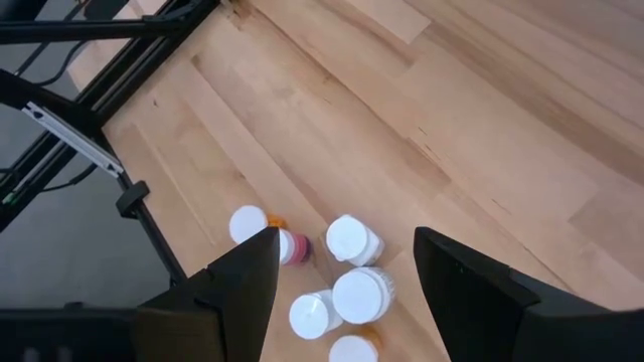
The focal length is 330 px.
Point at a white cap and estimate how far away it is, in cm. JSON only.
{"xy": [249, 220], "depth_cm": 36.2}
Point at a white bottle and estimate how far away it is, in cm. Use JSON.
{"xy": [354, 244], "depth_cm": 30.3}
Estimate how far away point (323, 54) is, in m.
0.46
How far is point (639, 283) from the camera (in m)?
0.30
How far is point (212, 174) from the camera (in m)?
0.47
